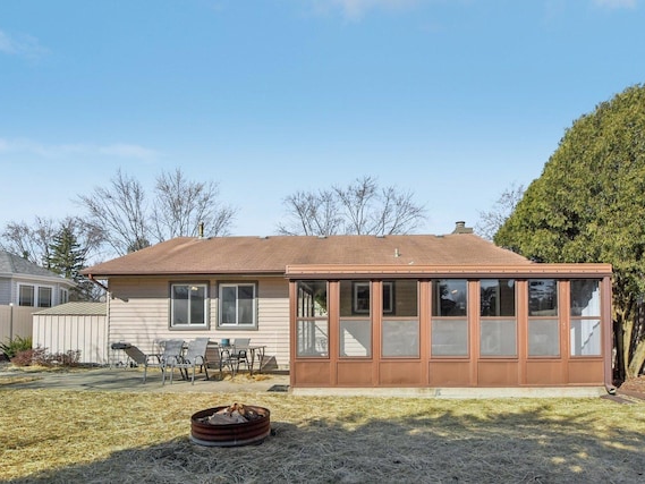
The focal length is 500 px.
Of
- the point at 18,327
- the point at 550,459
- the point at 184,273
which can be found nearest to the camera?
the point at 550,459

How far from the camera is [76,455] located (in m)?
5.49

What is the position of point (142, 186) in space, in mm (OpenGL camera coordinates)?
(-10335, 3189, -28944)

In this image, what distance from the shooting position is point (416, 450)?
18.1ft

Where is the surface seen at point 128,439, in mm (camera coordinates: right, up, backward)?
(-2349, -2394, -6123)

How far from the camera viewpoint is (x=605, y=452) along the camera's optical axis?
17.5 ft

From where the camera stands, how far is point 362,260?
43.7 ft

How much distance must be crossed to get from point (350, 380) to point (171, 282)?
239 inches

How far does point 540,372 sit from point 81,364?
11.4 meters

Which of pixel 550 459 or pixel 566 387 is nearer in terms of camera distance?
pixel 550 459

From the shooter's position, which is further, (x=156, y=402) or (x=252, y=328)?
(x=252, y=328)

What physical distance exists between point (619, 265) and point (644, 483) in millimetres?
5794

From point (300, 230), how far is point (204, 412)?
25893mm

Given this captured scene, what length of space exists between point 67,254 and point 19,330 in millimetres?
21205

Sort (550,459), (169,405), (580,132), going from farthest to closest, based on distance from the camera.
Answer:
1. (580,132)
2. (169,405)
3. (550,459)

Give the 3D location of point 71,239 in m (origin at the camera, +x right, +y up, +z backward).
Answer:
(-18.08, 0.16, -36.58)

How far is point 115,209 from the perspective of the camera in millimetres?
28786

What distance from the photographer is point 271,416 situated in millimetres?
7272

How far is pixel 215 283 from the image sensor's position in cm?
1273

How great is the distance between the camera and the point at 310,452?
5.43 meters

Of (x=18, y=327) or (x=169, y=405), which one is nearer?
(x=169, y=405)

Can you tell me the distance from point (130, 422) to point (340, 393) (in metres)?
3.53

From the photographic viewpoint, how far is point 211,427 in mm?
5615
